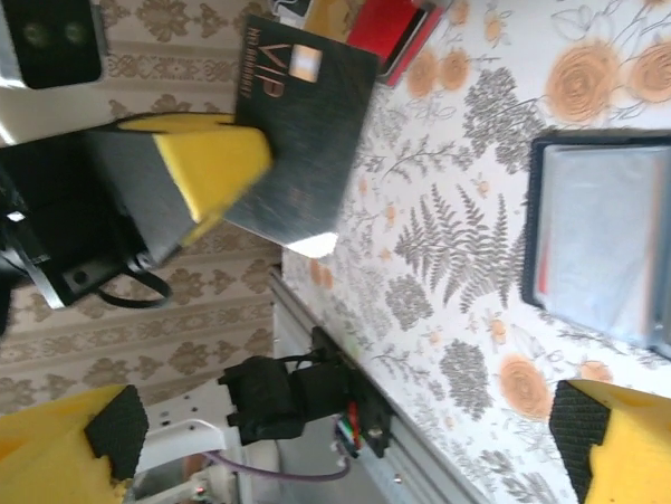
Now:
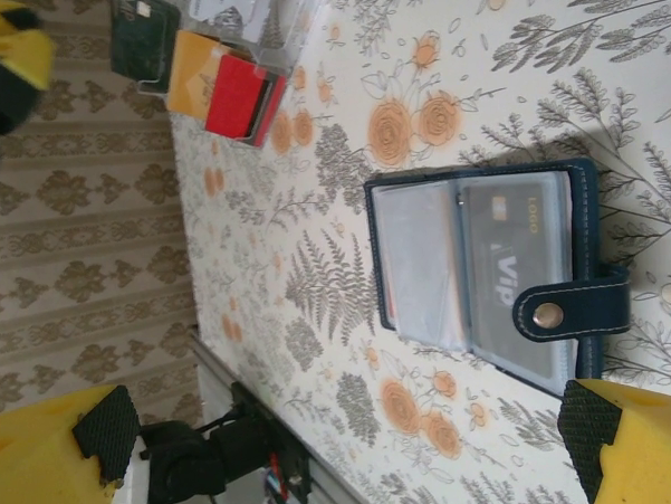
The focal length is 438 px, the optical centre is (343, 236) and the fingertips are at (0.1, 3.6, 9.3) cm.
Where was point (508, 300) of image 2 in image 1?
out of view
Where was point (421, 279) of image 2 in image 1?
[599, 258]
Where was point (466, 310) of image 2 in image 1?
[656, 301]
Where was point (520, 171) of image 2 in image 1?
out of view
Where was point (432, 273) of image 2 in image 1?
[617, 253]
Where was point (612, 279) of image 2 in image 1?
out of view
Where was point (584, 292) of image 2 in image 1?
out of view
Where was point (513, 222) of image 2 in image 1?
out of view
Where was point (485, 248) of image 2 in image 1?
out of view
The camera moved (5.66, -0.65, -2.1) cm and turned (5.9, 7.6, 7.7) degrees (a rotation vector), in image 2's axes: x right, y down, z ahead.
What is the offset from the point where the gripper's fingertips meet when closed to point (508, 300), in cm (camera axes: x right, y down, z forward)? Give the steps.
Match in image 1: out of view, so can't triangulate
Estimated depth ~ 20.7 cm
Right of the camera = (x - centre x) * depth / focal length = (508 - 343) * 20.7 / 438 = 7.8 cm
Down from the camera = (y - centre y) * depth / focal length = (300 - 236) * 20.7 / 438 = 3.0 cm
From the fingertips = (right, down, depth) - fingertips = (7.8, 3.0, 20.7) - (0.1, 3.6, 9.3) = (7.7, -0.6, 11.4) cm
Would the fingertips close on that exact spot? no
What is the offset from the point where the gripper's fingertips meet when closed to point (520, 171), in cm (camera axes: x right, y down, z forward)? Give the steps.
Match in image 1: out of view, so can't triangulate
Estimated depth ~ 19.1 cm
Right of the camera = (x - centre x) * depth / focal length = (520 - 343) * 19.1 / 438 = 7.7 cm
Down from the camera = (y - centre y) * depth / focal length = (171 - 236) * 19.1 / 438 = -2.8 cm
From the fingertips = (right, down, depth) - fingertips = (7.7, -2.8, 19.1) - (0.1, 3.6, 9.3) = (7.6, -6.4, 9.8) cm
Would the fingertips close on that exact spot? no
